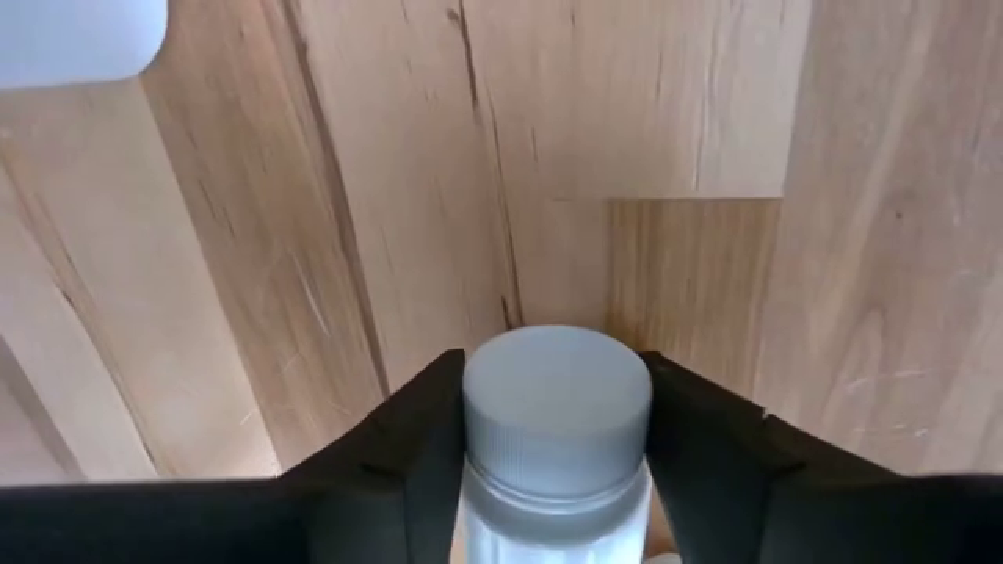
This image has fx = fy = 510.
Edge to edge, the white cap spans 3.1 centimeters.
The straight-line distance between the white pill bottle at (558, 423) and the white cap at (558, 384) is 1.0 centimeters.
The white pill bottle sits 8.2 centimeters from the camera.
